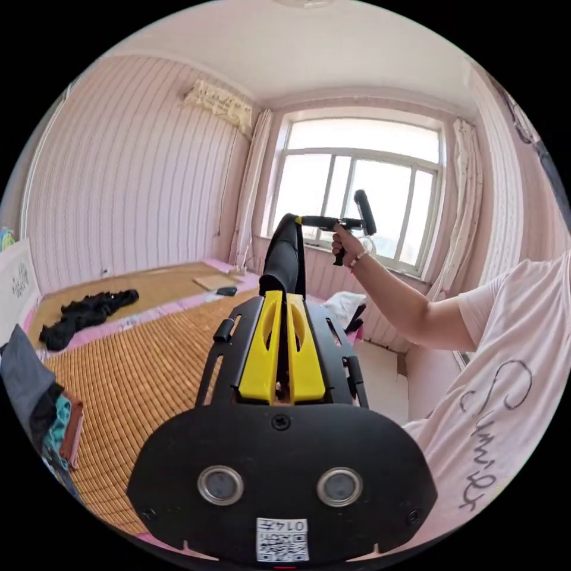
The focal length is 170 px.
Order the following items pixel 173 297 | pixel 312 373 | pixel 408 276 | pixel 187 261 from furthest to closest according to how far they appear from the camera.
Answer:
pixel 187 261
pixel 408 276
pixel 173 297
pixel 312 373

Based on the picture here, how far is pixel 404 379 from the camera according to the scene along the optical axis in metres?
1.498

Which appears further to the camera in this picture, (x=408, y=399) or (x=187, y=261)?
(x=187, y=261)

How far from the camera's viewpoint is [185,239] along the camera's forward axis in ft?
6.321

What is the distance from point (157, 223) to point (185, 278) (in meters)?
0.842

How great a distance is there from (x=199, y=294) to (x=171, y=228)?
3.819 feet

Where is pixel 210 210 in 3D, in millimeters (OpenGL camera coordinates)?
(-1117, 1136, -2074)

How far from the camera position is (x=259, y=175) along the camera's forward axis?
2.189 metres

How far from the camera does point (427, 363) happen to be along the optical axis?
48.86 inches

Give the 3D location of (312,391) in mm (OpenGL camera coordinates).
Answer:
(10, -42, -61)

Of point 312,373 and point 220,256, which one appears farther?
point 220,256

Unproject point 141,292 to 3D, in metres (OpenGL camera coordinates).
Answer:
(-1.241, -0.018, -1.091)

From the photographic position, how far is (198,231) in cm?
204.1

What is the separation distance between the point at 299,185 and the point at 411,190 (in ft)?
5.162

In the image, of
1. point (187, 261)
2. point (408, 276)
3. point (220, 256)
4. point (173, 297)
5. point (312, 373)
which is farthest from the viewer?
point (220, 256)

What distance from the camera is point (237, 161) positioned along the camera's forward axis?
2.058 metres

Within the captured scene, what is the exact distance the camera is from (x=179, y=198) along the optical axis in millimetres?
1641

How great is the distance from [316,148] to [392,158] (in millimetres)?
1101

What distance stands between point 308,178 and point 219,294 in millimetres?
2037

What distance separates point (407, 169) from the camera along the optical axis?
146.1 centimetres

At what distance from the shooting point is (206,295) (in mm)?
1299

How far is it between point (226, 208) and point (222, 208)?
8.6 cm
